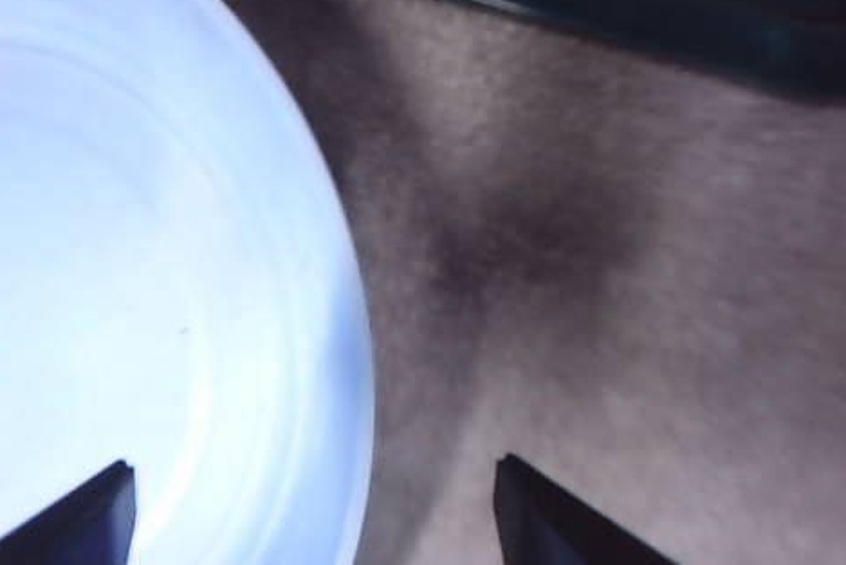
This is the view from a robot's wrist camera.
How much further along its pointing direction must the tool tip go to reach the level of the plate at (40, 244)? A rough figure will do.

Approximately 7 cm.

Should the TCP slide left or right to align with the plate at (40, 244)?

Left.

